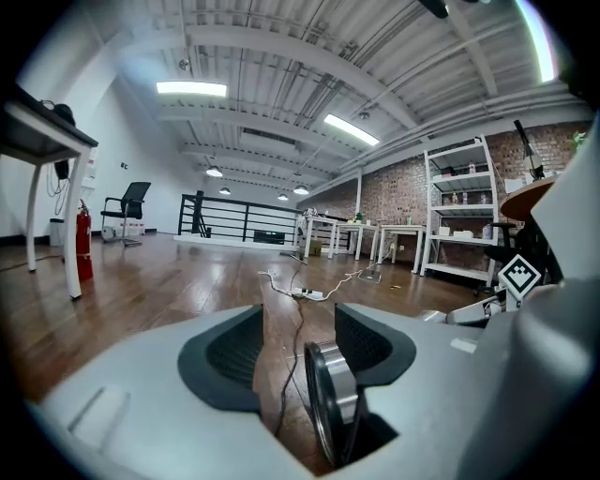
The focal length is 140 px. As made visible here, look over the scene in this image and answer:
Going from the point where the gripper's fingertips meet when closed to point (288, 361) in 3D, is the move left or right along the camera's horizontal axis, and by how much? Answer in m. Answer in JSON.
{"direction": "left", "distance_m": 0.045}

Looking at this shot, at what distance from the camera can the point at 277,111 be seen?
2.414 meters

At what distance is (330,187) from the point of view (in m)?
5.450

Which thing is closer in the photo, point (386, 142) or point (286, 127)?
point (386, 142)

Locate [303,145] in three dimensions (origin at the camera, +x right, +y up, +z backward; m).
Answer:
(0.102, 2.644, -3.669)

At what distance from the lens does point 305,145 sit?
3.662 metres

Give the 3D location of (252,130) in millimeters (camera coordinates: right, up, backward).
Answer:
(-1190, 2695, -2984)

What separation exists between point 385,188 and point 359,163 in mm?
1109

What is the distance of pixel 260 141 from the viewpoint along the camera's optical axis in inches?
122.09

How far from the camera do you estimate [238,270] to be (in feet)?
4.150

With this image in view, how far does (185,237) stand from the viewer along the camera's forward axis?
7.973 ft

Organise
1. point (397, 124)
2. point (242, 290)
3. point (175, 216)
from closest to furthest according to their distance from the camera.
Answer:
point (242, 290)
point (397, 124)
point (175, 216)

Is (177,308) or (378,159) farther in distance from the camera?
(378,159)

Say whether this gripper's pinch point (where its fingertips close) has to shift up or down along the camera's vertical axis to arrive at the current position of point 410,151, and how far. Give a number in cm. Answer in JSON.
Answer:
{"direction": "up", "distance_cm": 197.7}

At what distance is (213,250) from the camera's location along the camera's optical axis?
1.979m

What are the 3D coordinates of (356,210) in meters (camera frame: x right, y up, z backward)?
(1.663, 0.780, -3.926)

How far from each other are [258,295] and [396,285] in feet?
4.343

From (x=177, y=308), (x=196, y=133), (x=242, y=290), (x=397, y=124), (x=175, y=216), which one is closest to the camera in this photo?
(x=177, y=308)

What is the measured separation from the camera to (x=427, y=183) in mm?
2108

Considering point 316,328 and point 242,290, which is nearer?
point 316,328

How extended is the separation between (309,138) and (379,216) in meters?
2.572

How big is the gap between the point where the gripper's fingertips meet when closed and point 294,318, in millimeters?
634

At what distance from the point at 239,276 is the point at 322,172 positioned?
5.242m

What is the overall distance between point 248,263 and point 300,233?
1405 mm

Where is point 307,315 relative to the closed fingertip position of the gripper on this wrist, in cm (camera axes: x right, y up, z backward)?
(3.0, -35.4, -56.6)

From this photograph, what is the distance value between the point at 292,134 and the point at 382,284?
3459 millimetres

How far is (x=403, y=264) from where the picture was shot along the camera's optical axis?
8.298 feet
